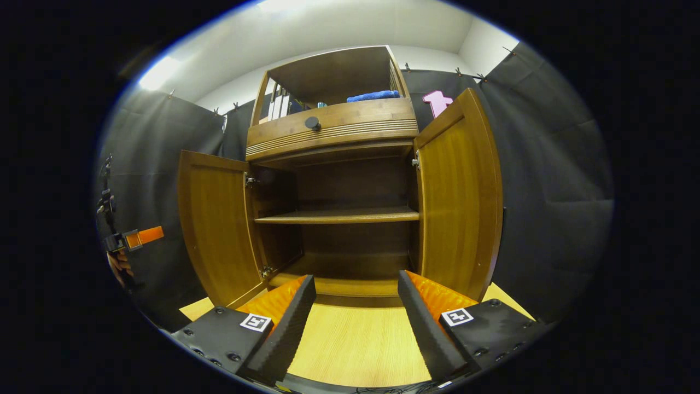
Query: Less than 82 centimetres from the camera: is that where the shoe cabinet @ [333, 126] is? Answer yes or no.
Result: yes
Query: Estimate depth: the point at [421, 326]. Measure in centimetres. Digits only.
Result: 7.0
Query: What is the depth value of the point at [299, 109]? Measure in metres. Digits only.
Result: 0.654
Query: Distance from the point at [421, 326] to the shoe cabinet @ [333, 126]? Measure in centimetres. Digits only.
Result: 53.8
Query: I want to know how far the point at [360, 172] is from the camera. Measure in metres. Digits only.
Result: 0.875
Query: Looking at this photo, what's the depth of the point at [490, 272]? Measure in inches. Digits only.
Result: 5.7
